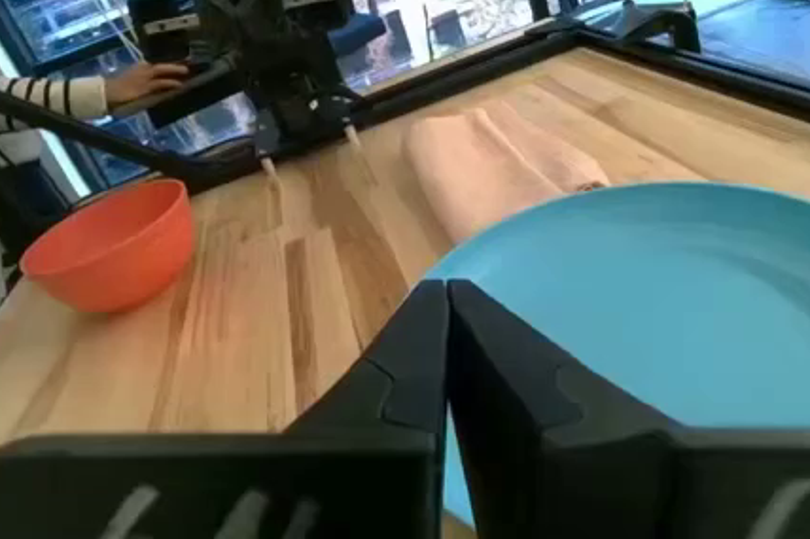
**Question:** Which side should I shove the blue plate at [740, 303] from, left or right, so it slides out of the frame across the more distant side edge?
**Answer:** Right

**Question:** Should the camera swing right or left to carry the blue plate at [740, 303] away from the centre of the view?
**Answer:** Left

